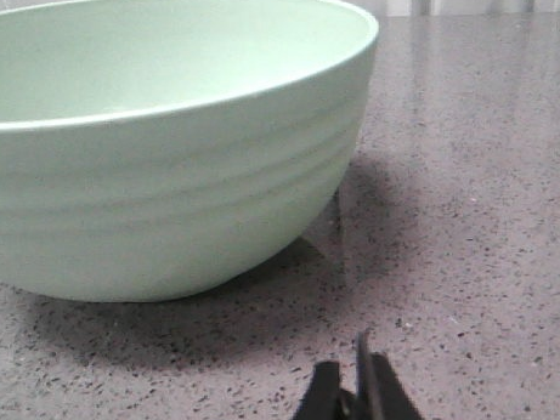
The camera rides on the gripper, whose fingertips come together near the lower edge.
Q1. how far are the fingertips from the green bowl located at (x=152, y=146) in m? Answer in a sentence.
A1. The fingertips are 0.091 meters from the green bowl.

